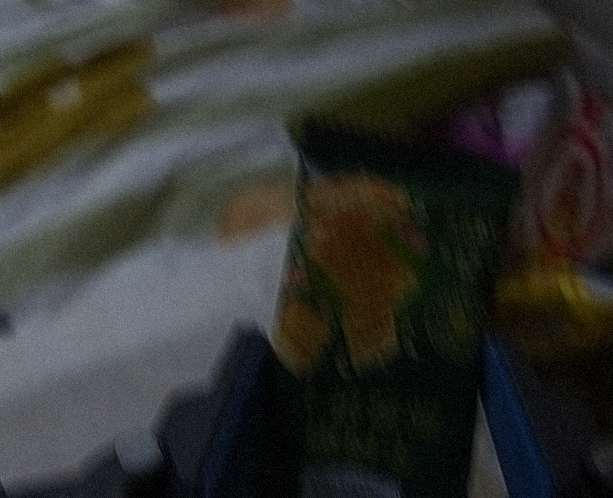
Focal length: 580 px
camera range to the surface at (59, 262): 61.9 centimeters
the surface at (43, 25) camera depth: 83.2 centimeters
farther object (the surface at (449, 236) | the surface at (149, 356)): the surface at (149, 356)
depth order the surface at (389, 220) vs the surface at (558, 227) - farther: the surface at (558, 227)
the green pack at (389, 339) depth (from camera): 11.9 centimeters
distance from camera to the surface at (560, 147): 27.9 centimeters
